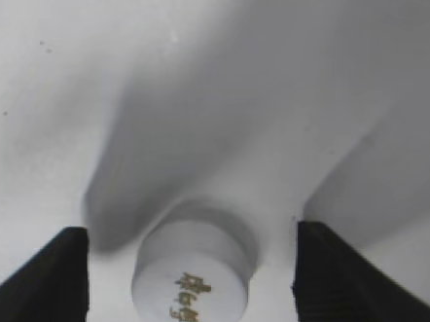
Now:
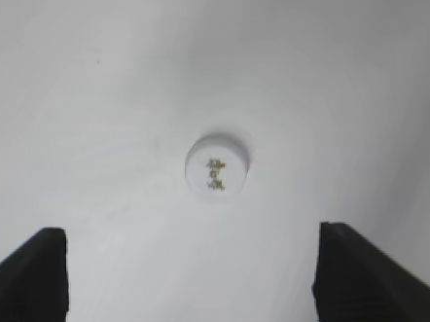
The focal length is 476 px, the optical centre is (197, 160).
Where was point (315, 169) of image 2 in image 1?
hidden
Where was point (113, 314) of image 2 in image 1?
out of view
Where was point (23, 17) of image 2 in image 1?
out of view
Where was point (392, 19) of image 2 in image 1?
out of view
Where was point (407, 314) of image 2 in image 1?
on the gripper
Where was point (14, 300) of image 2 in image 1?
on the gripper
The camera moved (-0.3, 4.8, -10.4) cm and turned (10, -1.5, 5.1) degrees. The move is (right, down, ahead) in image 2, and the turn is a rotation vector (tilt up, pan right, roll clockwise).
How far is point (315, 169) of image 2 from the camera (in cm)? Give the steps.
In image 1: hidden, so can't triangulate
Estimated depth ≈ 23.2 cm
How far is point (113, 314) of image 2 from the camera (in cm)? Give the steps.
In image 1: out of view, so can't triangulate
Estimated depth ≈ 26.9 cm
